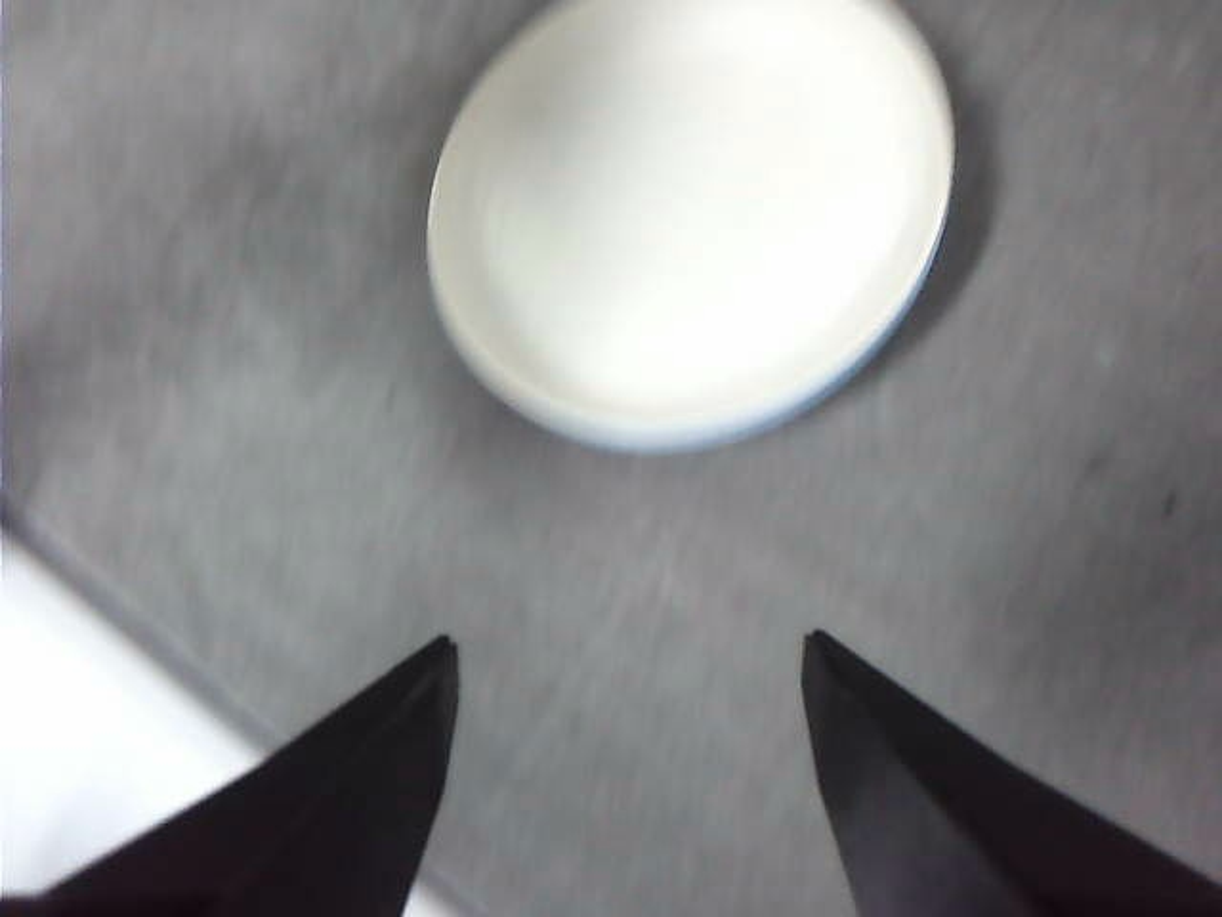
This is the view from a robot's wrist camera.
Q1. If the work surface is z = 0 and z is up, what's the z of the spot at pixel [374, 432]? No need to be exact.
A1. 0 mm

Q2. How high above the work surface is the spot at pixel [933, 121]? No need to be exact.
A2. 32 mm

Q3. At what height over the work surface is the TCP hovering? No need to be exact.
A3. 191 mm

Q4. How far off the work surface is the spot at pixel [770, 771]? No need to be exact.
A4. 0 mm

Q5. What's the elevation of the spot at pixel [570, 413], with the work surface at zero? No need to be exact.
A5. 21 mm

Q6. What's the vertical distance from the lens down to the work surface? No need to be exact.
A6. 312 mm

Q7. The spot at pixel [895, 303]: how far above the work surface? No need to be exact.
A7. 29 mm

